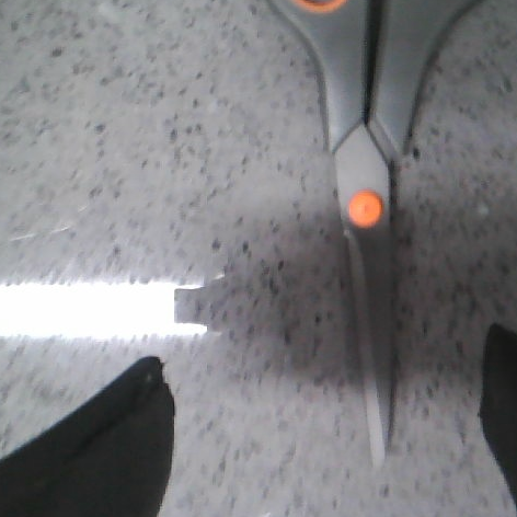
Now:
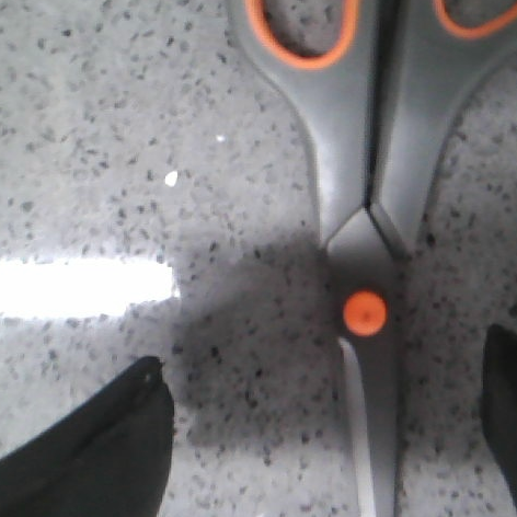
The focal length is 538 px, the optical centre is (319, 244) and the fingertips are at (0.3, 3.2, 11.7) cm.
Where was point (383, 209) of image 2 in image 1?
[378, 124]
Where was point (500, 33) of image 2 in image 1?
out of view
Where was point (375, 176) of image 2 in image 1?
[371, 98]
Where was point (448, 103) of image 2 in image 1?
[425, 35]
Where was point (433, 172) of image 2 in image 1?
[415, 95]
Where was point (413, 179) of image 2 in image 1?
[401, 99]
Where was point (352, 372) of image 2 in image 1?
[355, 259]
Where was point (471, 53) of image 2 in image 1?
out of view
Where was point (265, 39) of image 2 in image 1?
out of view
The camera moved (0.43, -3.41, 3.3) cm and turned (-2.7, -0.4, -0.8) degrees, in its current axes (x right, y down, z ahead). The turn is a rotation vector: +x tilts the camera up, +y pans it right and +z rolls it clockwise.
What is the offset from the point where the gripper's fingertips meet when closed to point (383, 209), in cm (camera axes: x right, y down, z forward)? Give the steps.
In image 1: (378, 124)
Lens distortion: small
With the camera's turn undone = (378, 124) rotated by (2.7, 0.4, 0.8) degrees = (384, 98)
Shift in y = 98 - 209 = -111 px
Pixels from centre = 98 - 244 = -146 px
Depth = (focal length * move down - pixels from centre * move ahead) / shift = (538 * (-3.41) - (-146) * 3.3) / (-111) = (-1834.58 - (-481.8)) / (-111) = -1352.78 / (-111) = 12.2 cm
Right of the camera = (x - centre x) * depth / focal length = (383 - 319) * 12.2 / 538 = 1.5 cm
Down from the camera = (y - centre y) * depth / focal length = (209 - 244) * 12.2 / 538 = -0.8 cm
From the fingertips = (right, down, depth) - fingertips = (1.5, -0.8, 12.2) - (0.3, 3.2, 11.7) = (1.2, -4.0, 0.5) cm
Would the fingertips close on that exact spot? no
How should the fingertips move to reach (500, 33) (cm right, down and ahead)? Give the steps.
In image 1: out of view, so can't triangulate
Depth by eye ~ 11.4 cm
Right of the camera = (x - centre x) * depth / focal length = (500 - 319) * 11.4 / 538 = 3.8 cm
Down from the camera = (y - centre y) * depth / focal length = (33 - 244) * 11.4 / 538 = -4.5 cm
From the fingertips = (right, down, depth) - fingertips = (3.8, -4.5, 11.4) - (0.3, 3.2, 11.7) = (3.5, -7.7, -0.3) cm
Would the fingertips close on that exact spot? no
